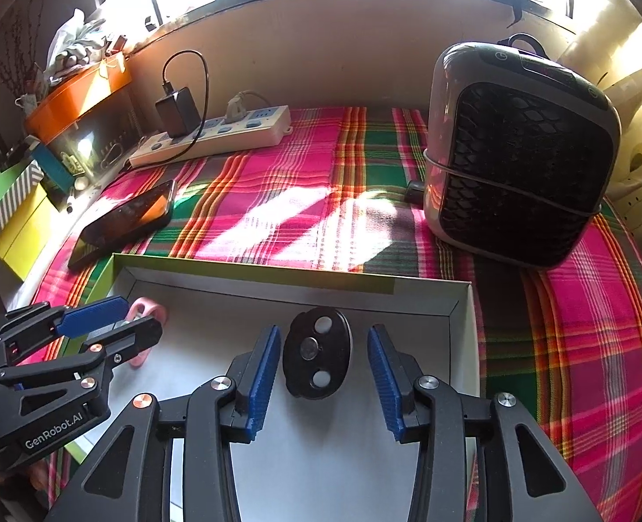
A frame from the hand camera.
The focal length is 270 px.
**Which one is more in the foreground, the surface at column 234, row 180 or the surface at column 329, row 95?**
surface at column 234, row 180

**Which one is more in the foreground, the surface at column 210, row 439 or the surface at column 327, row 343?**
surface at column 210, row 439

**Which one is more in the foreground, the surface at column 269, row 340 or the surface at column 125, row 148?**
surface at column 269, row 340

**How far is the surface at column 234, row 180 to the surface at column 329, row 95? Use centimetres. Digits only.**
22.5

